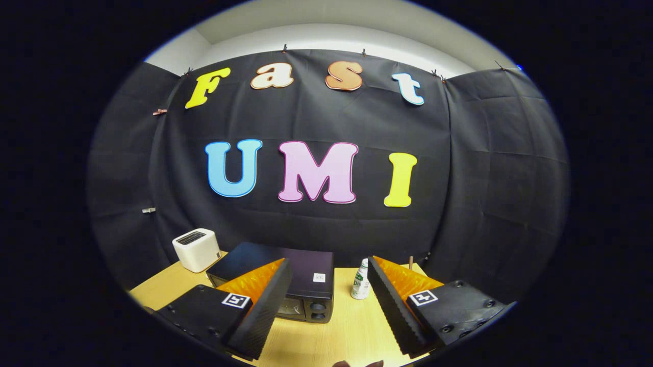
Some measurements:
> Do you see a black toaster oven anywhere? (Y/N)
Y.
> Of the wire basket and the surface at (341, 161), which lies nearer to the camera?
Not in the image.
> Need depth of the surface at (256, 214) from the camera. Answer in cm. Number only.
76.5
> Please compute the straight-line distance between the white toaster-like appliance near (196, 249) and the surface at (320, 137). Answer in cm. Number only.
76.4
